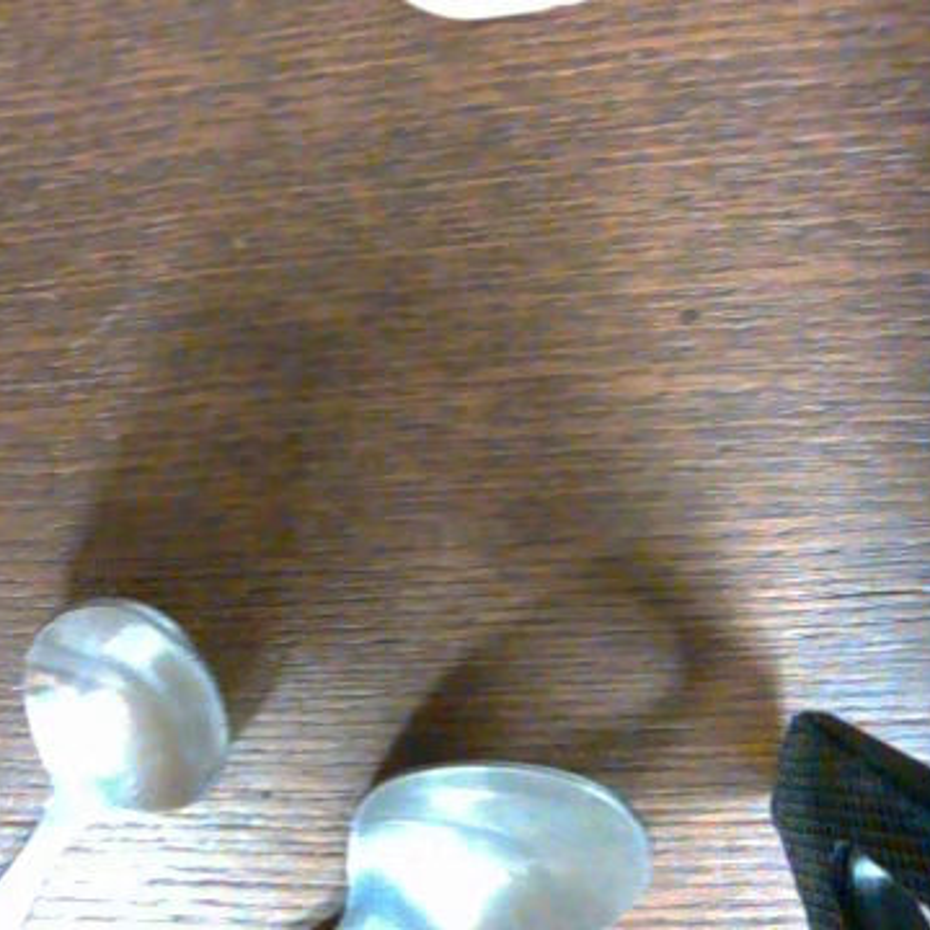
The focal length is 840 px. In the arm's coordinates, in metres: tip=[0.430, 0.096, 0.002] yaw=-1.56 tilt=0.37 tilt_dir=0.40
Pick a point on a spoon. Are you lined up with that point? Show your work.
Spoon: at (497, 843)
Spot straight below the gripper: (391, 728)
Error right in the picture ≈ 0.014 m
Error up in the picture ≈ -0.008 m
Picture right, in the arm's axes = (cos(yaw), sin(yaw)) = (cos(-1.56), sin(-1.56)) = (0.011, -1.000)
Picture up, in the arm's axes = (-sin(yaw), cos(yaw)) = (1.000, 0.011)
Move = error right × picture right + error up × picture up = 0.014 × (0.011, -1.000) + (-0.008) × (1.000, 0.011) = (-0.008, -0.014) m
Target = tip + move = (0.430, 0.096) + (-0.008, -0.014) = (0.422, 0.082) m
Distance to move = √((-0.008)² + (-0.014)²) = 0.016 m
Lined up (within 0.02 m)? 0.016 < 0.02, so yes
